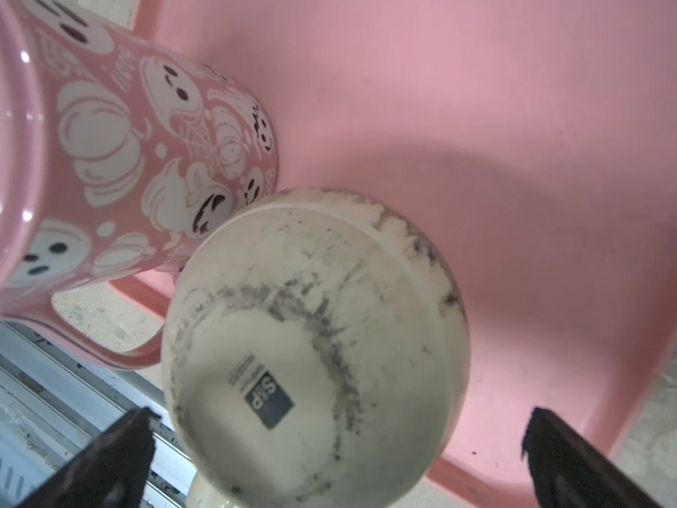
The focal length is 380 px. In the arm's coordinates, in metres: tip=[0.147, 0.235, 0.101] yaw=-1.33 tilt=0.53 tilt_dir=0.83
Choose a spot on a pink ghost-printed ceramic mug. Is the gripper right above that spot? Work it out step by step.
Pink ghost-printed ceramic mug: pixel (30, 158)
Spot straight below the gripper: (335, 436)
Error right in the picture ≈ -0.060 m
Error up in the picture ≈ 0.063 m
Picture right, in the arm's axes = (cos(yaw), sin(yaw)) = (cos(-1.33), sin(-1.33)) = (0.238, -0.971)
Picture up, in the arm's axes = (-sin(yaw), cos(yaw)) = (0.971, 0.238)
Move = error right × picture right + error up × picture up = -0.060 × (0.238, -0.971) + 0.063 × (0.971, 0.238) = (0.047, 0.073) m
Goal = tip + move = (0.147, 0.235) + (0.047, 0.073) = (0.194, 0.308) m
Length of the move = √(0.047² + 0.073²) = 0.087 m
Lined up (within 0.02 m)? 0.087 ≥ 0.02, so no
